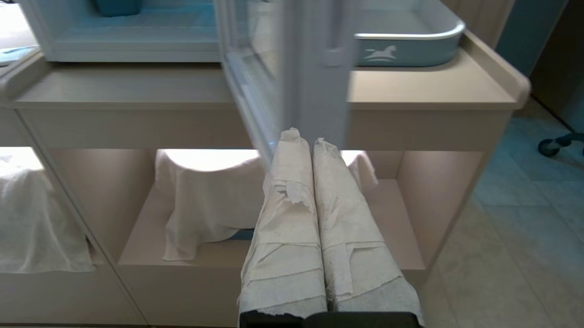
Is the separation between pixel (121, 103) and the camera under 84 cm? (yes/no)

yes

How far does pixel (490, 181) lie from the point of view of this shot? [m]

approx. 1.638 m

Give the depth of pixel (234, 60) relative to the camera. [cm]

approx. 51.3 cm

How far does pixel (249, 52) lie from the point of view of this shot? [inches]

approx. 20.6 in

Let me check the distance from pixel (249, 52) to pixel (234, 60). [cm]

approx. 2.8 cm

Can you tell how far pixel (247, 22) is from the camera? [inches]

approx. 20.8 in

